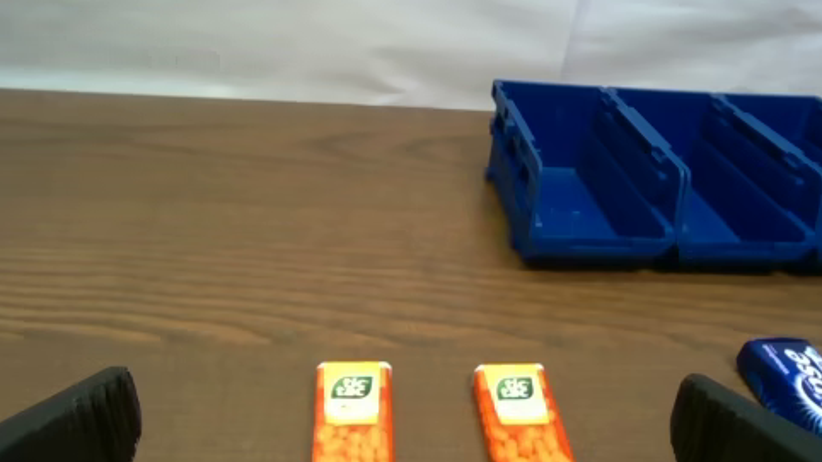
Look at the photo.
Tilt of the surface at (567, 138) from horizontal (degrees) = 88 deg
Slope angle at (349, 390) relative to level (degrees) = 2 deg
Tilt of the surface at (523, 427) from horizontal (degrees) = 3 deg
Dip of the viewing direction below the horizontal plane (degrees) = 36 deg
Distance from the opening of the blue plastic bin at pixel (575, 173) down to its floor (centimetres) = 7.9cm
